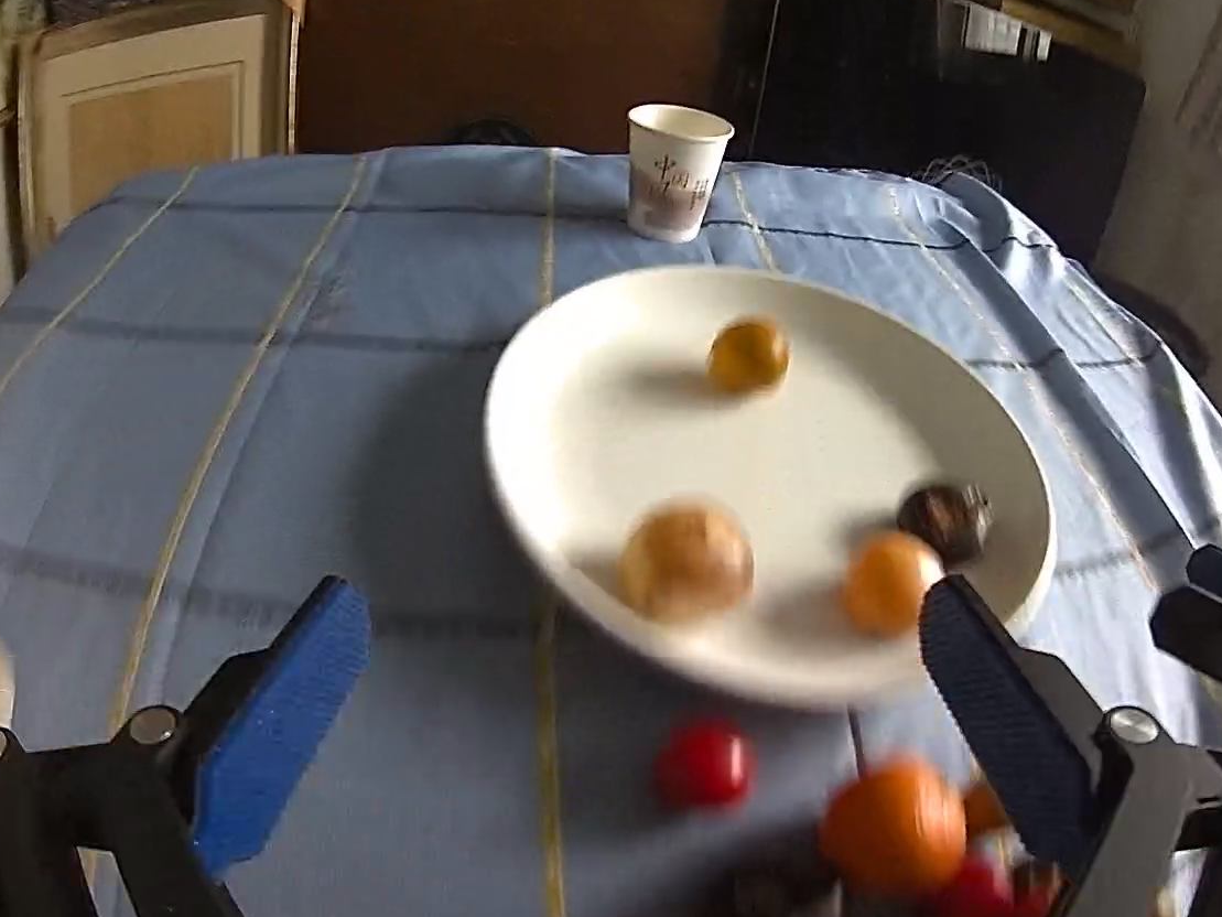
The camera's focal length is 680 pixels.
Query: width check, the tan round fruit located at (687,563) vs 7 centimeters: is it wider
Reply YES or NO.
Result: NO
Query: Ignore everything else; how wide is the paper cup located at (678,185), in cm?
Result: 6.1
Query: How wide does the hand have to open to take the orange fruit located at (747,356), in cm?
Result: 4.1
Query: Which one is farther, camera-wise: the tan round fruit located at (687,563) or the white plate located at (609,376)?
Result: white plate
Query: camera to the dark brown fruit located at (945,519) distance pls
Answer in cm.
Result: 26.2
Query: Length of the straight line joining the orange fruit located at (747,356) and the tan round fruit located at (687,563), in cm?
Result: 14.2
